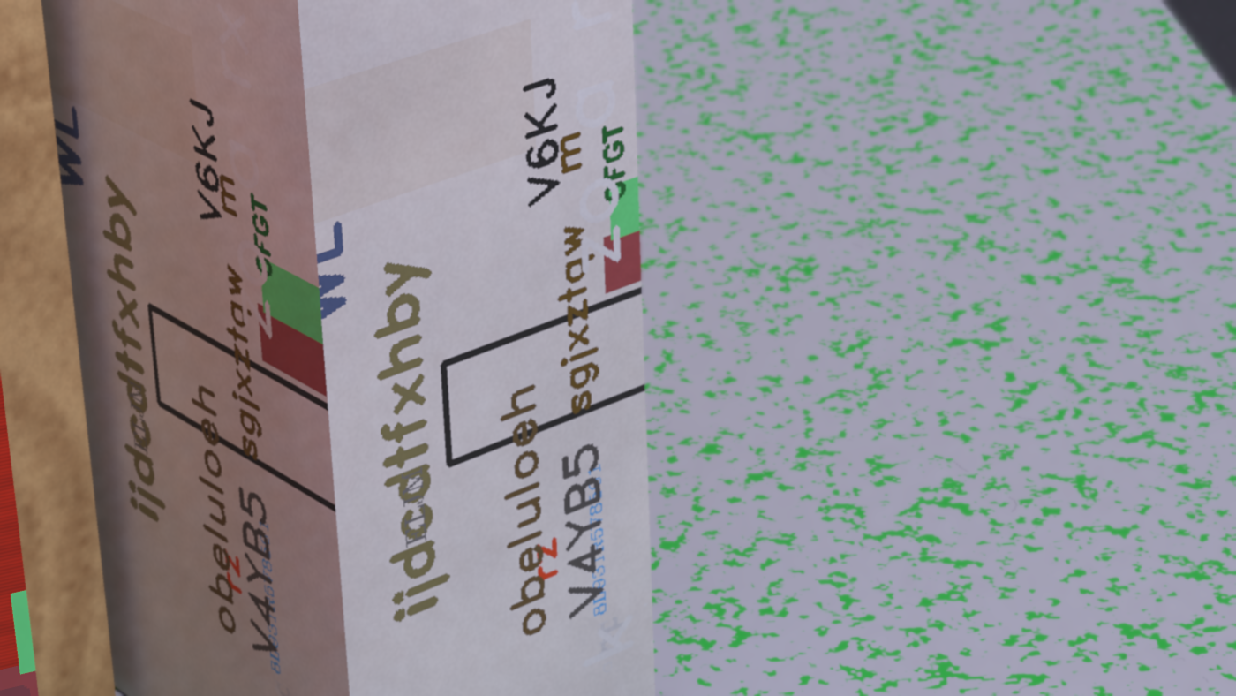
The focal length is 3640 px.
The distance from the camera to the spot at pixel (441,167) is 59 centimetres.
From the viewpoint of this photo, the spot at pixel (549,168) is 61 centimetres away.
Looking at the spot at pixel (638,77) and the spot at pixel (656,477), the one further back is the spot at pixel (638,77).
The photo places the spot at pixel (33,260) at a depth of 63 centimetres.
The depth of the spot at pixel (315,66) is 57 centimetres.
The camera depth at the spot at pixel (157,169) is 62 centimetres.
Measured point to point, the spot at pixel (441,167) and the spot at pixel (157,169) are 5 centimetres apart.
In the real scene, the spot at pixel (638,77) and the spot at pixel (33,260) are separated by 36 centimetres, point to point.
